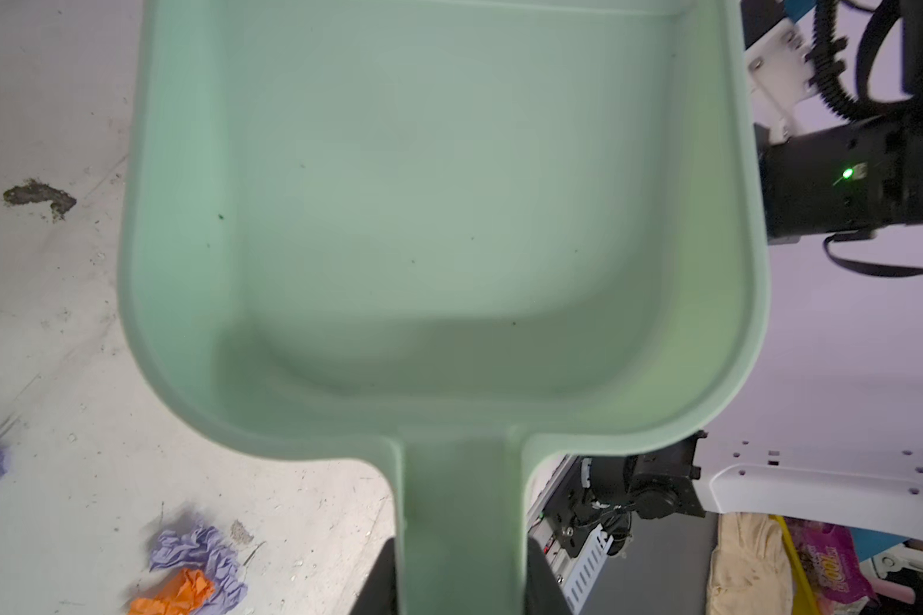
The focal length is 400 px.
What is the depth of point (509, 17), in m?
0.112
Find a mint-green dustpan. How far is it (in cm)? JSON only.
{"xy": [440, 203], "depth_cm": 10.8}
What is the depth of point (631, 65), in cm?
11.2
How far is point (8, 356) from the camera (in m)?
0.233
